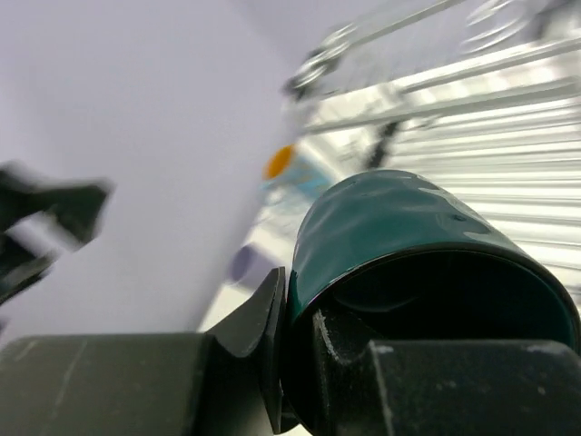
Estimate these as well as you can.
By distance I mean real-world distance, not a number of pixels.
[request] Can you estimate how far the spot at pixel (267, 178) is from the spot at pixel (33, 250)? Reply in plain English.
[reply] About 45.2 centimetres apart.
[request] What's the distance from my viewpoint to the spot at pixel (267, 178)? Reply in plain English.
[reply] About 69.3 centimetres from the camera.
[request] Tell me the distance from the viewpoint to the spot at pixel (129, 218). Reply in plain English.
[reply] Estimated at 75.3 centimetres.
[request] Check which of the spot at pixel (141, 206) and the spot at pixel (426, 89) is farther from the camera. Reply in plain English.
[reply] The spot at pixel (141, 206) is further.
[request] For the spot at pixel (33, 250) and the spot at pixel (166, 20), which is farther from the camera? Reply in plain English.
[reply] Probably the spot at pixel (166, 20).
